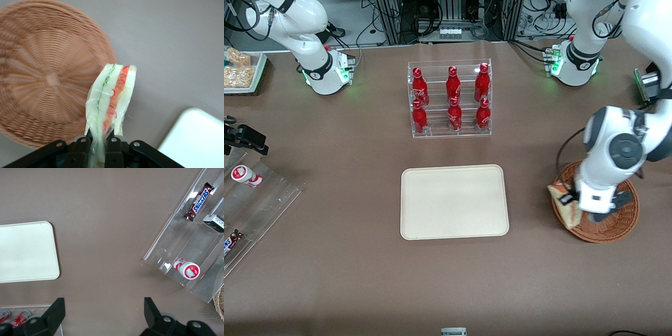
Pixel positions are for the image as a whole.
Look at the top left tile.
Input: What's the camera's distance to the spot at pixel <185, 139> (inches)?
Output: 12.9 in
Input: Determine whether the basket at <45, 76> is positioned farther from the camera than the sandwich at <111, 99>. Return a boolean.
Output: True
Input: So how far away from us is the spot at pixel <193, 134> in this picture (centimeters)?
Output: 32.5 cm
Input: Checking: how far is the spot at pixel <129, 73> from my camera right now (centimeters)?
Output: 16.4 cm
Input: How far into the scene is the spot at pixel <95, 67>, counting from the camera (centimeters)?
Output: 29.5 cm
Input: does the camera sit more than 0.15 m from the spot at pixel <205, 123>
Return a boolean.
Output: True
